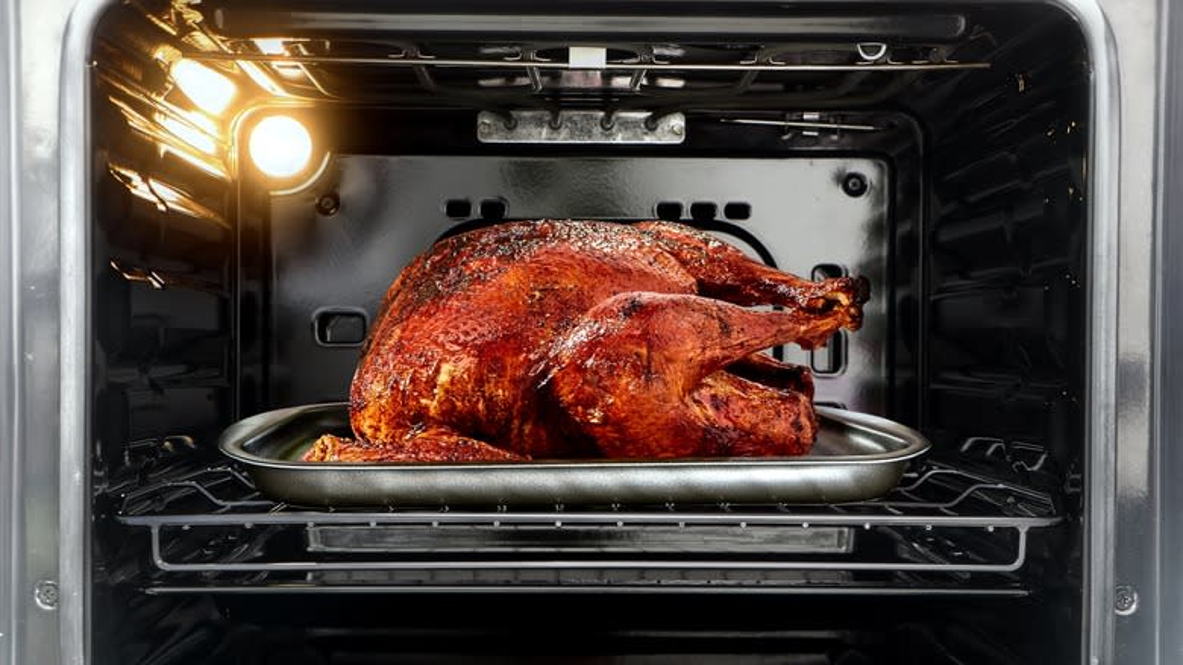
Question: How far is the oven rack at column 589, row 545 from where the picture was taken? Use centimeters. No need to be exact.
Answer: 77 cm

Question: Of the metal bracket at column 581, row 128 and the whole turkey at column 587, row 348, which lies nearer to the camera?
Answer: the whole turkey

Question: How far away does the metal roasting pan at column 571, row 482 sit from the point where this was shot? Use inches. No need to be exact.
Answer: 25 in

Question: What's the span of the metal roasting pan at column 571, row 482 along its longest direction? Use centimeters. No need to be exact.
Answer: 39 cm

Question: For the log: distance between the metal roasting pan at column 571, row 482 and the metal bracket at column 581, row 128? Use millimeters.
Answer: 311 mm

